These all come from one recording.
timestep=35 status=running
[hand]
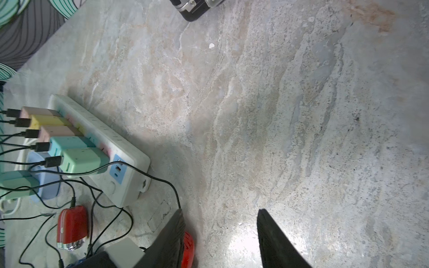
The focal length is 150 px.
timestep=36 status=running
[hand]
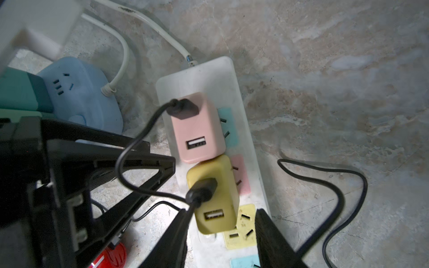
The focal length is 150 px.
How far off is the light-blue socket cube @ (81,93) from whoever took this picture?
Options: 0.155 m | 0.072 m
0.155 m
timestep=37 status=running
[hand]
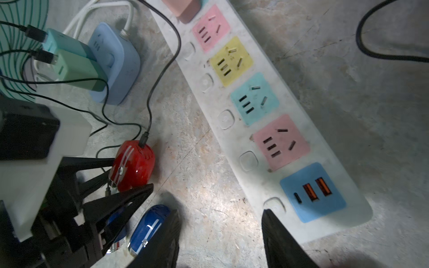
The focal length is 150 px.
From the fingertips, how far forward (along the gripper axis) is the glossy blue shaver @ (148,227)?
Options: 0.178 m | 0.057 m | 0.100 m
0.057 m
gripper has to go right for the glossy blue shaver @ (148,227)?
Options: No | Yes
No
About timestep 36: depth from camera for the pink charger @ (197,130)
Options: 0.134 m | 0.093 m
0.093 m
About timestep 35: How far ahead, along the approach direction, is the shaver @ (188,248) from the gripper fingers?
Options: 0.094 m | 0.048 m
0.048 m
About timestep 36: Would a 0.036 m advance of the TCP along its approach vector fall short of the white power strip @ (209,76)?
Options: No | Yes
Yes
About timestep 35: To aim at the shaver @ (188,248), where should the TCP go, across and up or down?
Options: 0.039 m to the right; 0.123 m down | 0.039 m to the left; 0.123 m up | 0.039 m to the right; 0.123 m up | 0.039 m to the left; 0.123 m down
0.039 m to the left; 0.123 m down
